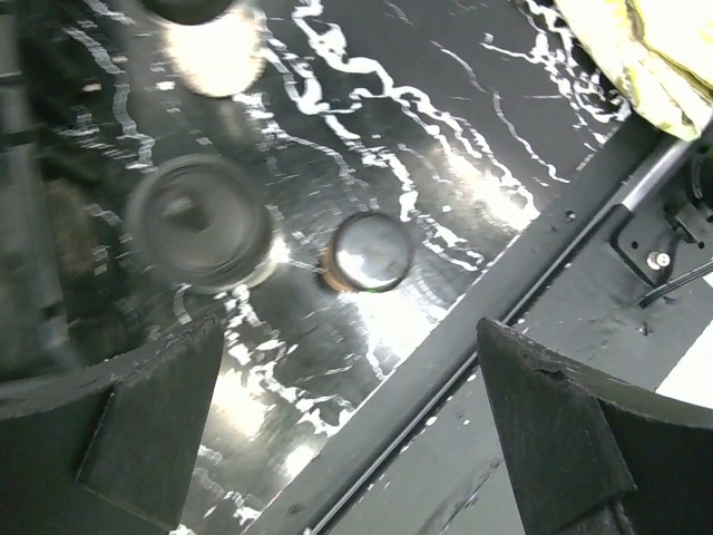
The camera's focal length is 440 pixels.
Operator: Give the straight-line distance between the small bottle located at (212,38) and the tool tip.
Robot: About 186 mm.
